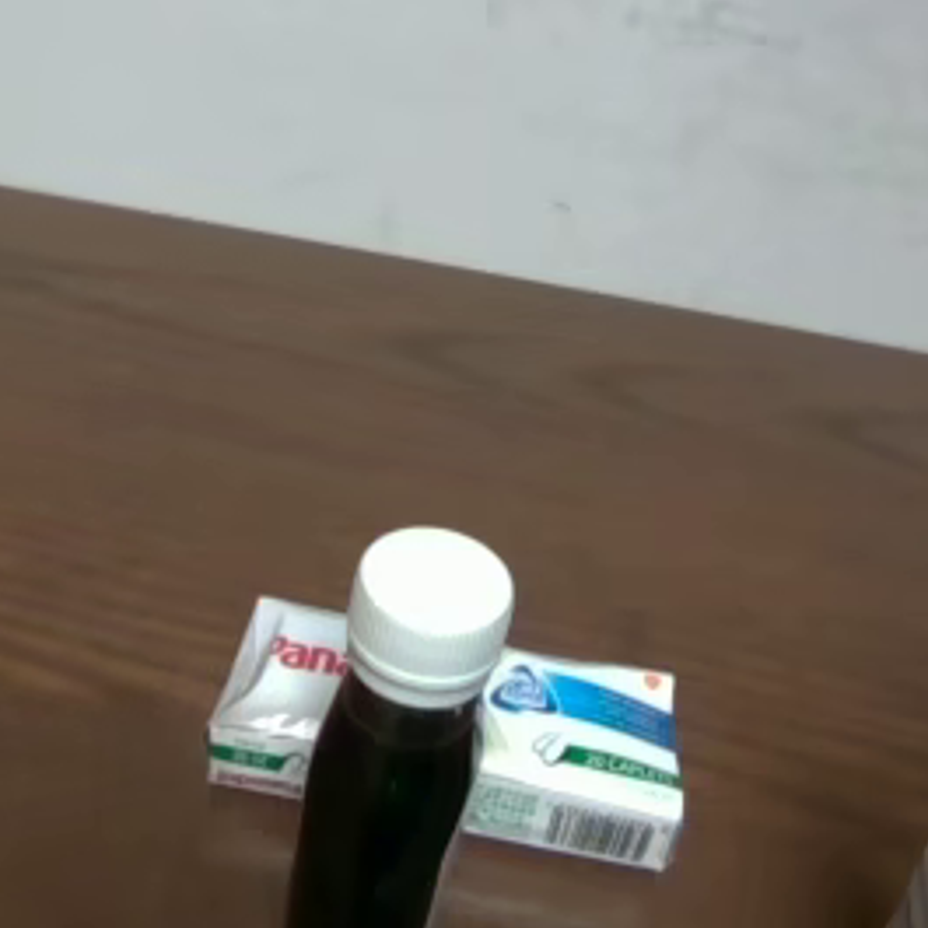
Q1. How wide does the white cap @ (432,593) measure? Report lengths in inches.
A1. Approximately 1.1 inches.

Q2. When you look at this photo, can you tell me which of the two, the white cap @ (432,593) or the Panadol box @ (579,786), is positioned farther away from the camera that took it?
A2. The Panadol box is the farther one.

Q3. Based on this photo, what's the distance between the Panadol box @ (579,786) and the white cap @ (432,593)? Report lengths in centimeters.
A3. Close to 10.0 centimeters.

